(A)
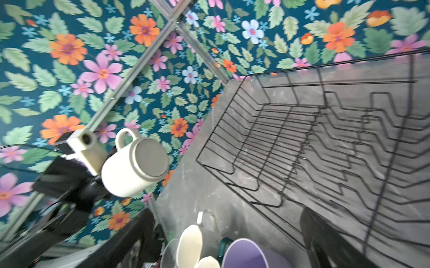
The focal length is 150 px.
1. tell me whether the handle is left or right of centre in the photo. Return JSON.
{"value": "left"}
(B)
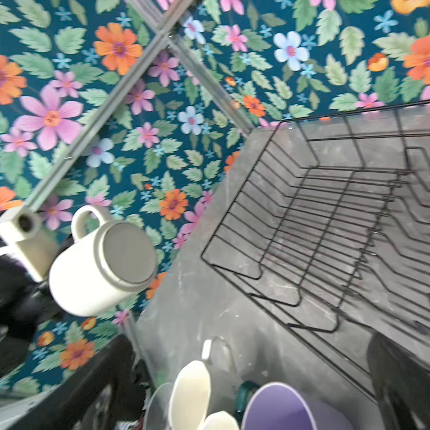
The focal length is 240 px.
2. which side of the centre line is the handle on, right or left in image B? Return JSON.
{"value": "left"}
